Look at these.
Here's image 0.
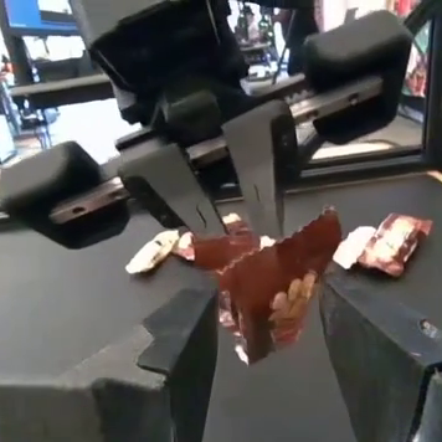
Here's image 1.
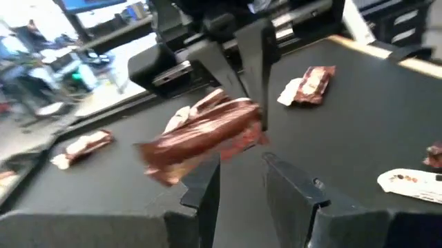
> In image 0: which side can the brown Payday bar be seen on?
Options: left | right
right
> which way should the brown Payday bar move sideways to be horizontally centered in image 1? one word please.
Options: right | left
right
